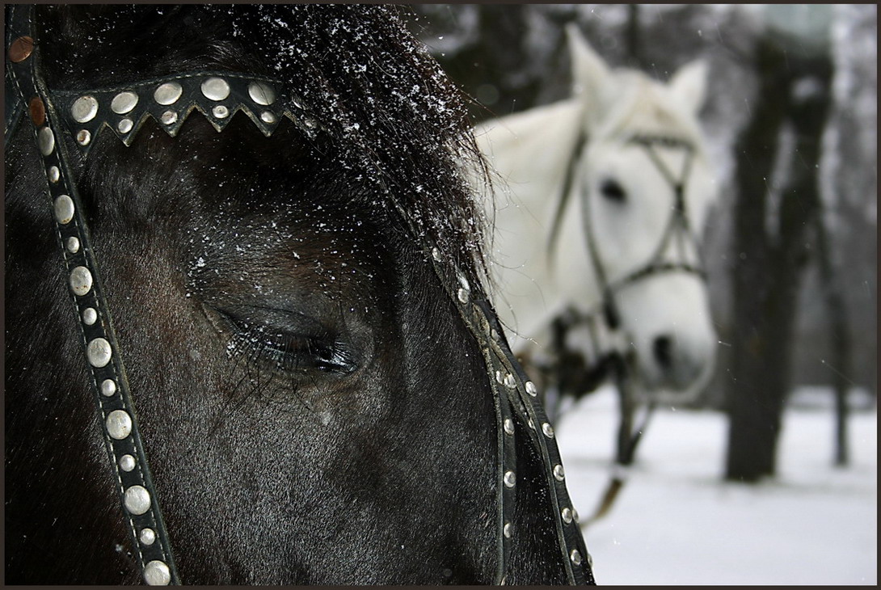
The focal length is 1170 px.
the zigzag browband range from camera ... 26.7 inches.
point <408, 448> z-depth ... 26.4 inches.
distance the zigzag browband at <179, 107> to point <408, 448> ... 9.4 inches.
